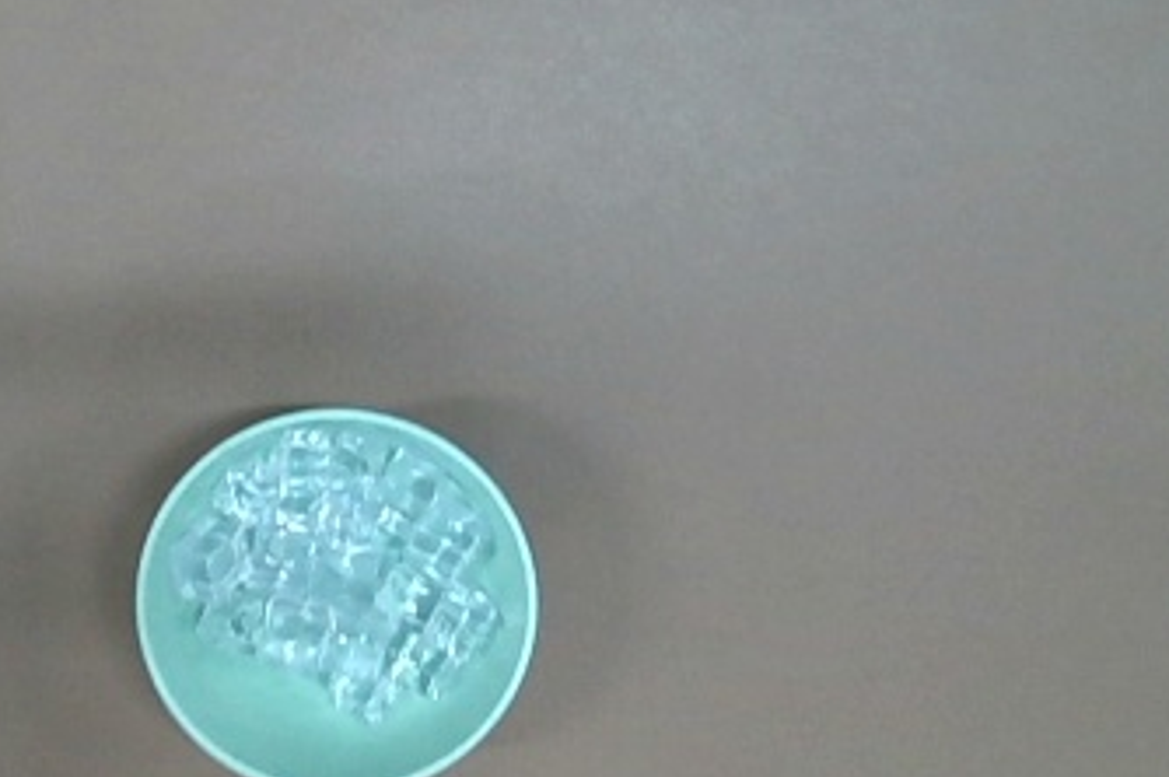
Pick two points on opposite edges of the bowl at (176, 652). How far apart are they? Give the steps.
Physical size ≈ 13.6 cm
Edges: (134, 603), (537, 603)
Size in the image = 537 - 134 = 403 px
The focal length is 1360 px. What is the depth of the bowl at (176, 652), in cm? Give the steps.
Depth = focal length · physical size / size in the image = 1360 · 13.6 / 403 = 45.9 cm
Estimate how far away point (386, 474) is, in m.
0.48
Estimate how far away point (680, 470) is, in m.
0.50
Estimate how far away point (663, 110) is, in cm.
48.3
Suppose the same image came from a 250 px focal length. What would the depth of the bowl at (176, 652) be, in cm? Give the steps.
Depth = focal length · physical size / size in the image = 250 · 13.6 / 403 = 8.4 cm
